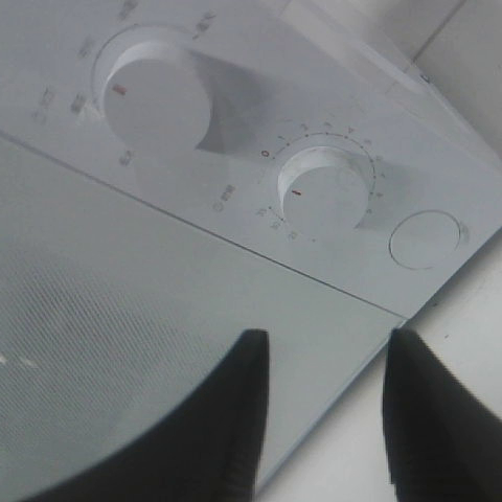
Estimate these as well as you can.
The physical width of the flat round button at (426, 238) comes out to 3cm.
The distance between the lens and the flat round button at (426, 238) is 24cm.
